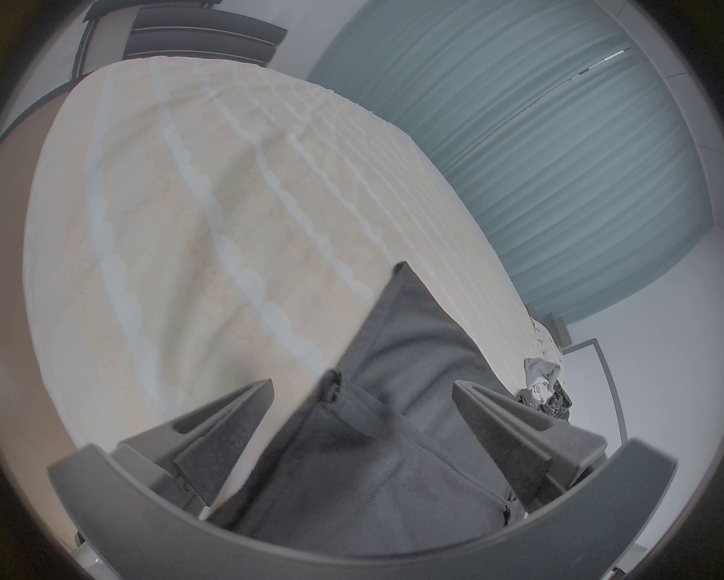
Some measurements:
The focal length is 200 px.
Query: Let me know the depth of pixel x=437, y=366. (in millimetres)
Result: I'd say 193mm.
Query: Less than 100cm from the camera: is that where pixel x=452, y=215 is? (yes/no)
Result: Yes
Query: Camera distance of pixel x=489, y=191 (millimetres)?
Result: Around 1201mm.
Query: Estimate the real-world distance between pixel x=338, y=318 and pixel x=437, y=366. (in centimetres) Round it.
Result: Around 12cm.
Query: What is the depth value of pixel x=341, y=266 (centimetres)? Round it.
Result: Looks like 18cm.
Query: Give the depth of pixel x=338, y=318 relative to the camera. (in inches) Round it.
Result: Its depth is about 6in.
